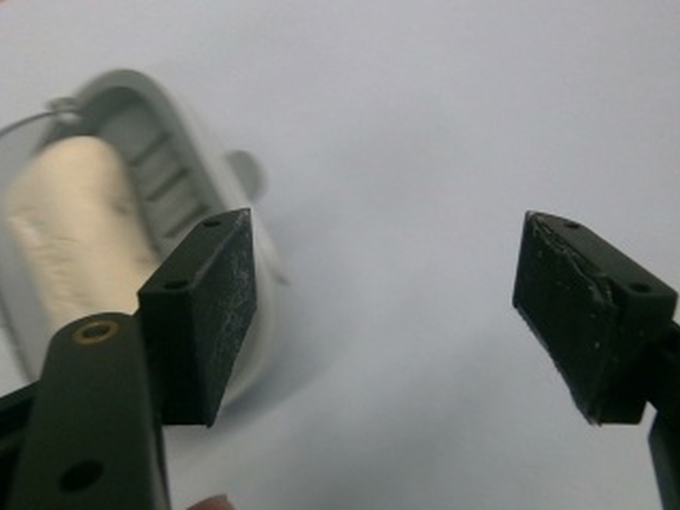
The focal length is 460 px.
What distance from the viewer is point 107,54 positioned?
0.762ft

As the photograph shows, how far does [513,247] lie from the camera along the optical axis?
213mm

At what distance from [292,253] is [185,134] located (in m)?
0.067

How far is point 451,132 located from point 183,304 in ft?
0.612

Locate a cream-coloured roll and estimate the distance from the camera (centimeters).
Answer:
(71, 243), 16.1 centimeters

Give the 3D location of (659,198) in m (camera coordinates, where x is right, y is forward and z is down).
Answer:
(0.159, 0.222, -0.028)

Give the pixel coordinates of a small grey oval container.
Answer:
(162,173)

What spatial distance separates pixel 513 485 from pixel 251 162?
183mm

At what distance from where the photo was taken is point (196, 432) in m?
0.190

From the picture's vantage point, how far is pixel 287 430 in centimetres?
19.1

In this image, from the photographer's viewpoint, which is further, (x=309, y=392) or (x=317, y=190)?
(x=317, y=190)

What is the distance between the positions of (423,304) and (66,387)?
0.162 metres

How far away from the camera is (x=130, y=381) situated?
6.3cm

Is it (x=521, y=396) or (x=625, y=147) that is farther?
(x=625, y=147)

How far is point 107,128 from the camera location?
0.607 ft

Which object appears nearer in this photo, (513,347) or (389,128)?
(513,347)

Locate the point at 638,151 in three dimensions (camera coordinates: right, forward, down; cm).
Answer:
(15.2, 22.8, -5.3)

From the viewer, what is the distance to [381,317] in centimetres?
20.4

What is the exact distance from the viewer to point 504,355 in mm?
201
